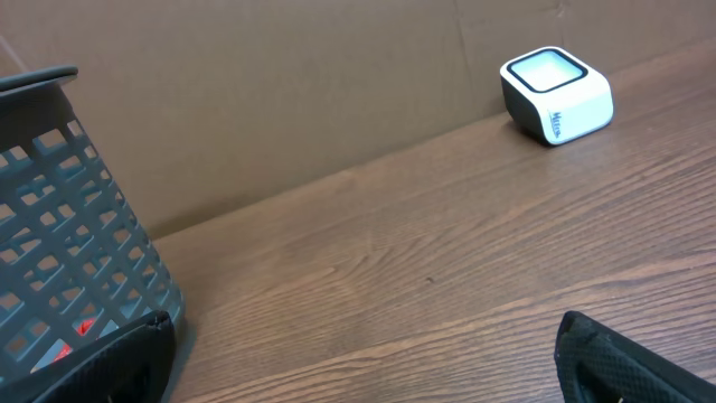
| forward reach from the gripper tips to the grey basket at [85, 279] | 14.4cm |
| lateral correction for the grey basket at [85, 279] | Left |
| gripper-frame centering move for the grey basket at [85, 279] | Left: 20.4cm, down: 9.7cm |
